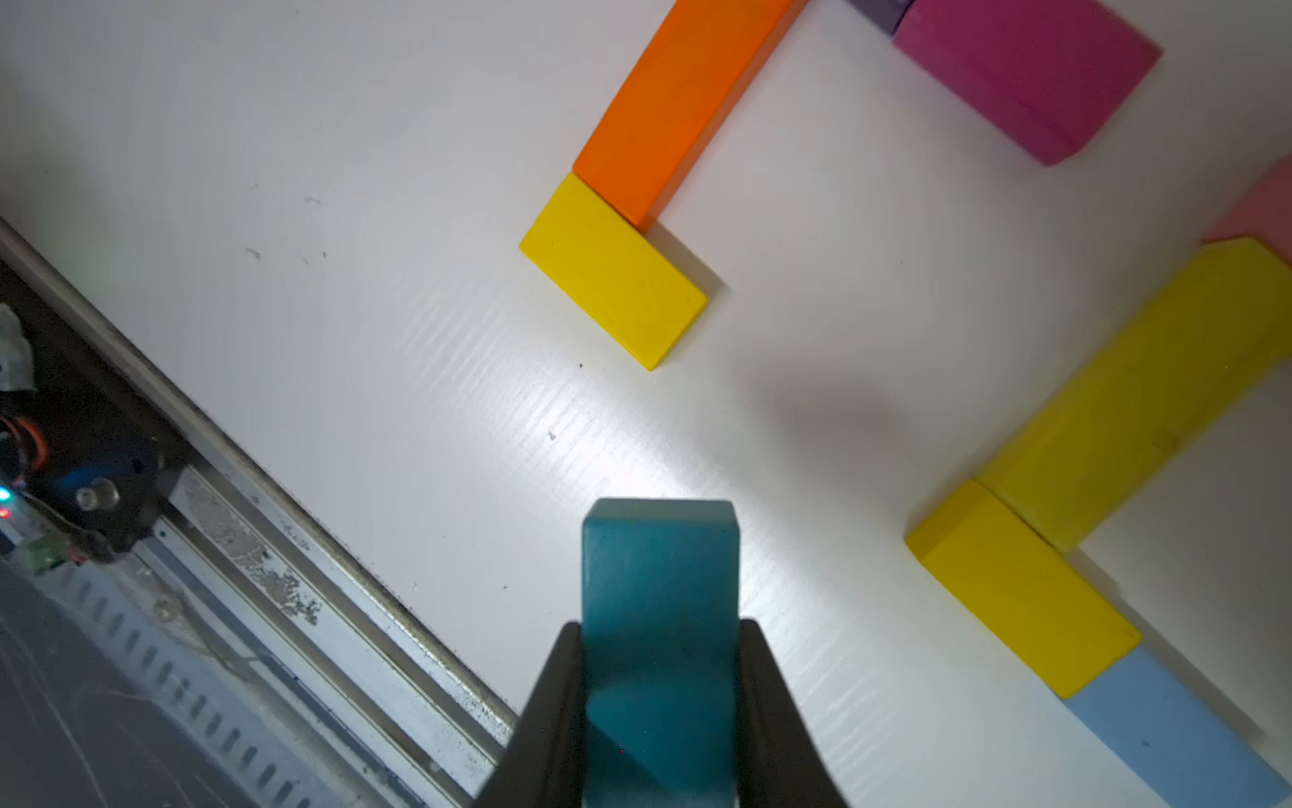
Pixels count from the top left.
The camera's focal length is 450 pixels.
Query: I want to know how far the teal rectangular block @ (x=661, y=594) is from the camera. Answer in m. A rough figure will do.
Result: The teal rectangular block @ (x=661, y=594) is at a depth of 0.08 m.
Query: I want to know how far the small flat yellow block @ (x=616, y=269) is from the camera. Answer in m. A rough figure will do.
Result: The small flat yellow block @ (x=616, y=269) is at a depth of 0.15 m.
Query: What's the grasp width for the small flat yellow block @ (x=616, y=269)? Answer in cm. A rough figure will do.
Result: The small flat yellow block @ (x=616, y=269) measures 3 cm across.
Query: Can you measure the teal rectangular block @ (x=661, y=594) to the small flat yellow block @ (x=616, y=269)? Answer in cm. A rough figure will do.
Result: As the crow flies, the teal rectangular block @ (x=661, y=594) to the small flat yellow block @ (x=616, y=269) is 10 cm.
